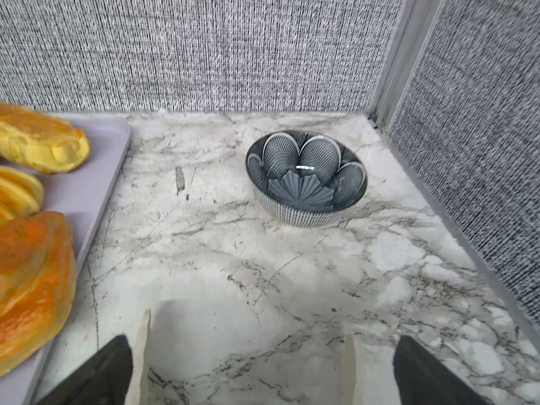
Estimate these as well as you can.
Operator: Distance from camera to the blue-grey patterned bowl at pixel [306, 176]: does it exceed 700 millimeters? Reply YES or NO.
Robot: NO
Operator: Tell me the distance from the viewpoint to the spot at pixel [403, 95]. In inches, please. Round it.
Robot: 18 inches
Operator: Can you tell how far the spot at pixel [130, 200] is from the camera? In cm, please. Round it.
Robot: 28 centimeters
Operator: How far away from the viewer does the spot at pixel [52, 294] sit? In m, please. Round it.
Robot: 0.17 meters
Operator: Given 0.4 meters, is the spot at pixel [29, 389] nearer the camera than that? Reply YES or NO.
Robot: YES
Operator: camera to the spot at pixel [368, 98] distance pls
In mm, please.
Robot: 470 millimeters
